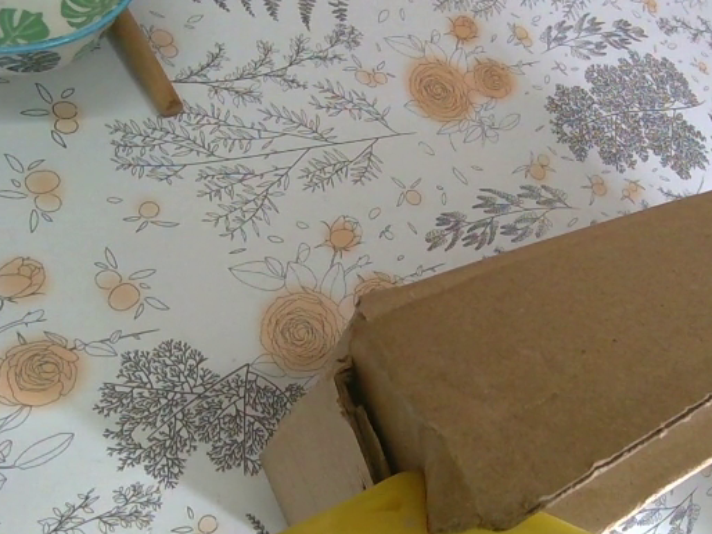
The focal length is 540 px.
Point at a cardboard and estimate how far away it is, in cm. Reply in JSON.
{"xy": [563, 375], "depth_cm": 9.5}
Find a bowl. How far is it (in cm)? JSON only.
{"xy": [39, 21], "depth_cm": 24.0}
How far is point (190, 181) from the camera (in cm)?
25.6
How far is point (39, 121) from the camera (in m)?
0.238
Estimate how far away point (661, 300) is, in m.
0.115
